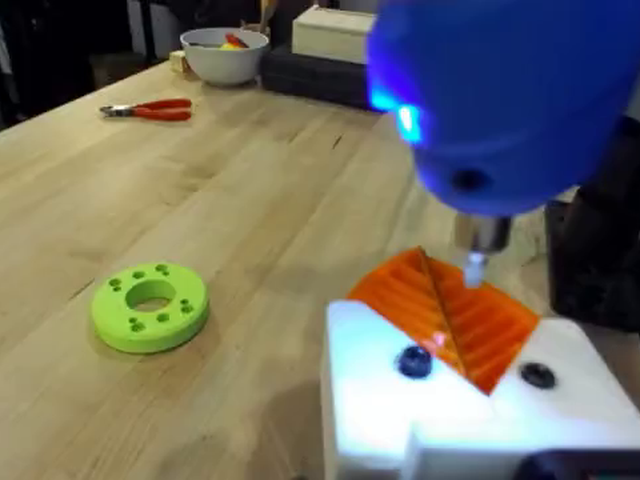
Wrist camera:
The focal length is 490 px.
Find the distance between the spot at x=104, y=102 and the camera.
76.2cm
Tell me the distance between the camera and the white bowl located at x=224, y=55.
78.9cm
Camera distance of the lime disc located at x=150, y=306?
39.1cm
